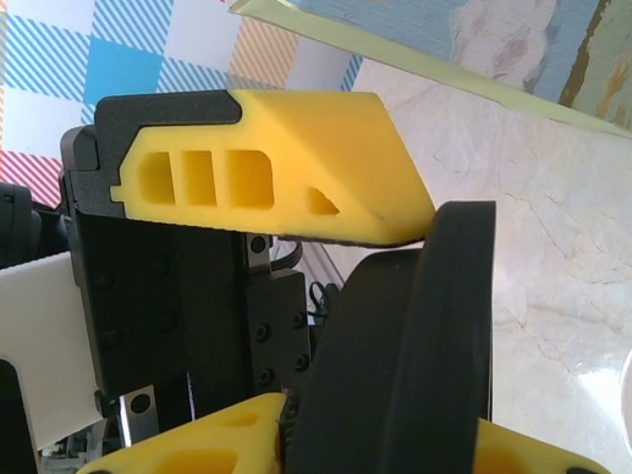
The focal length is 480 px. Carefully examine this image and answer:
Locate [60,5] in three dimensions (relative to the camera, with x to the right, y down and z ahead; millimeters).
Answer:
(-300, -273, 569)

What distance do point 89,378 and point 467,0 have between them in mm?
194

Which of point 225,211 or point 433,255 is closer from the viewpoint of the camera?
point 433,255

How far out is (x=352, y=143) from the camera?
0.086m

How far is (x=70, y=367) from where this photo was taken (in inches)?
5.13

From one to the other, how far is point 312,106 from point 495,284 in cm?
36.9

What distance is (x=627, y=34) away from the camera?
23.2 cm

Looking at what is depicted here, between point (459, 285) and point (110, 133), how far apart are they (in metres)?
0.080

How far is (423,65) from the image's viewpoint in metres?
0.239

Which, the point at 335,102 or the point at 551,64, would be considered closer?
the point at 335,102

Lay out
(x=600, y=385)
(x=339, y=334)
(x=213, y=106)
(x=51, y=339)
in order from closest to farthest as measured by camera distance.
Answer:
1. (x=339, y=334)
2. (x=213, y=106)
3. (x=51, y=339)
4. (x=600, y=385)

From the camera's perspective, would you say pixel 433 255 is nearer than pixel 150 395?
Yes

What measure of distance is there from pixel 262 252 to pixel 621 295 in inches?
10.85

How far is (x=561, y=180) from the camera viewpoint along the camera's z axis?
0.366 meters

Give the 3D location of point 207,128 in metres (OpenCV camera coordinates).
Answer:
(-0.020, -0.020, 0.088)

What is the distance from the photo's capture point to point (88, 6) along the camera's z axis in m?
0.578

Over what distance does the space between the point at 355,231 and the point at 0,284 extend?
0.300ft

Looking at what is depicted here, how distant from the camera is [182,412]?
15.1 centimetres

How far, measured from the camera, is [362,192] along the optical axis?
7.8 cm

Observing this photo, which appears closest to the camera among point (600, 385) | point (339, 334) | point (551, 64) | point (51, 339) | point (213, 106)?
point (339, 334)

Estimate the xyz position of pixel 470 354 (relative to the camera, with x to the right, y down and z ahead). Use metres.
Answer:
(0.017, 0.013, 0.053)

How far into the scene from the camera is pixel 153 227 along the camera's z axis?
0.430ft
